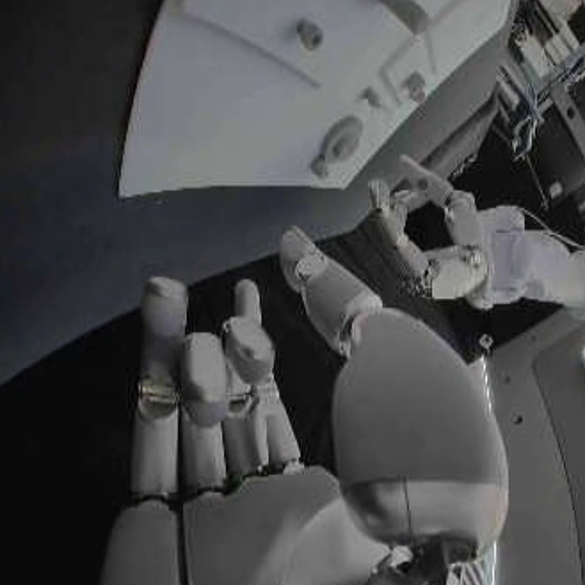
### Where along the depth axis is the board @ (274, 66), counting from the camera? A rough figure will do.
The camera is 15 cm from the board @ (274, 66).

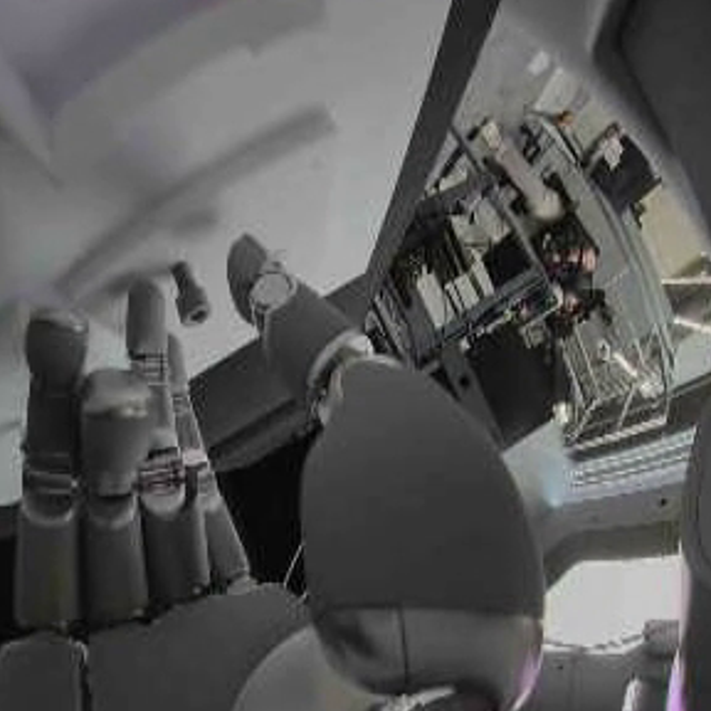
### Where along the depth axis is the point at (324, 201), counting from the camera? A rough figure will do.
The camera is 16 cm from the point at (324, 201).

